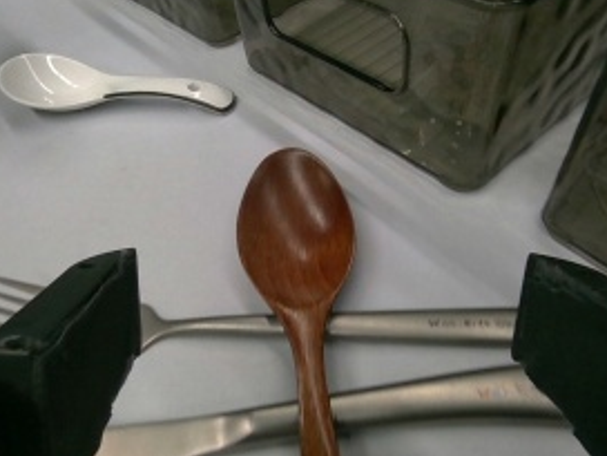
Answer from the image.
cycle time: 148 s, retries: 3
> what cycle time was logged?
The logged cycle time was 148 s.
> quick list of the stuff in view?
wooden spoon, white spoon, fork, knife, translucent containers
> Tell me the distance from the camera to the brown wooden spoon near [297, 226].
16.5 cm, roughly.
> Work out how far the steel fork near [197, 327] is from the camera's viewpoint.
The depth is 16.4 cm.
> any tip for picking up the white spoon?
grip the handle gently, may chip
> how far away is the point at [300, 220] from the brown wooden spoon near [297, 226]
0.3 cm
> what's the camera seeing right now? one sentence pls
A gripper is positioned over assorted utensils on a pale surface, with dark translucent containers behind them.
